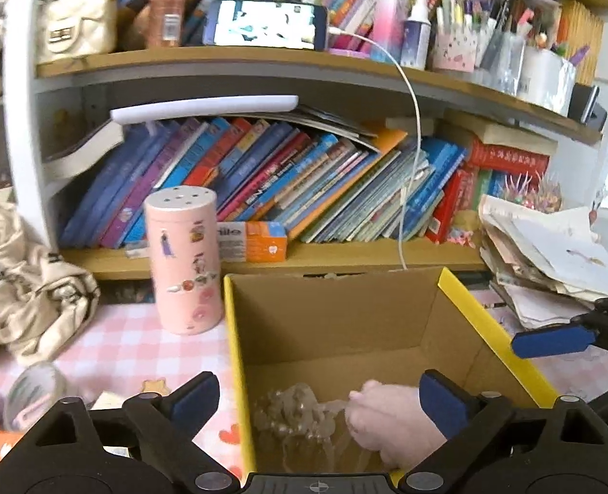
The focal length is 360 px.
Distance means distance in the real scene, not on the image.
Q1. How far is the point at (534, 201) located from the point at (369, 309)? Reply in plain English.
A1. The point at (534, 201) and the point at (369, 309) sit about 0.457m from each other.

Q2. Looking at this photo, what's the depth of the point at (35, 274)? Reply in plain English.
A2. The camera is separated from the point at (35, 274) by 0.369m.

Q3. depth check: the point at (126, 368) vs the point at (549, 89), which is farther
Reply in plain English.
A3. Ranking the point at (126, 368) and the point at (549, 89) by depth, the farther comes out as the point at (549, 89).

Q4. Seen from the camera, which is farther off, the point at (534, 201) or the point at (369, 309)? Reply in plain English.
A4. Comparing the point at (534, 201) with the point at (369, 309), the object at greater depth is the point at (534, 201).

